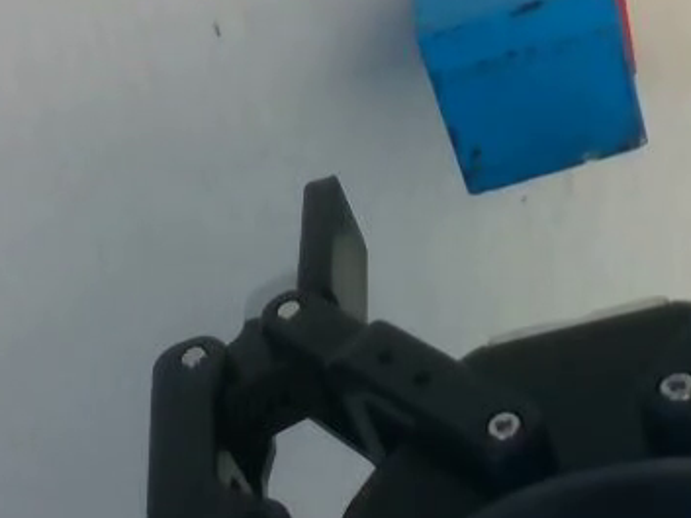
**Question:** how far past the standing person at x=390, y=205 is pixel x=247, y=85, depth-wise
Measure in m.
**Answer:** There isn't a standing person in this view.

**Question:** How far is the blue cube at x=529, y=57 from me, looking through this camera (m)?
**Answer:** About 0.296 meters.

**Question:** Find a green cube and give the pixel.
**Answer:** I can't answer that: there isn't a green cube in the photo.

